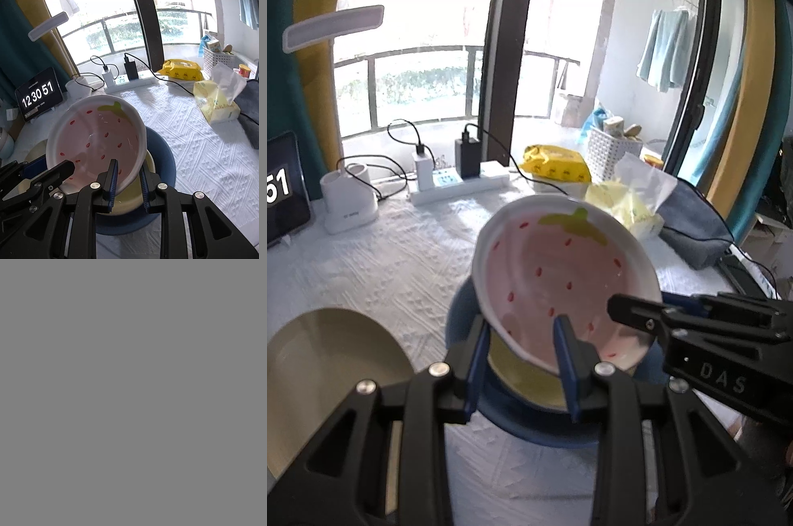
1. please estimate depth for the spot at pixel (453, 120)
Tell me briefly.
About 65.7 inches from the camera.
2. please estimate depth for the blue plate at (522, 425)
Tell me briefly.
About 4.8 inches from the camera.
3. please estimate depth for the spot at pixel (540, 317)
Tell me briefly.
About 6.8 inches from the camera.
4. please estimate depth for the spot at pixel (394, 208)
Tell me briefly.
About 14.3 inches from the camera.
5. please estimate depth for the spot at pixel (658, 364)
Tell me briefly.
About 6.3 inches from the camera.
6. please estimate depth for the spot at pixel (369, 363)
Tell me briefly.
About 6.9 inches from the camera.
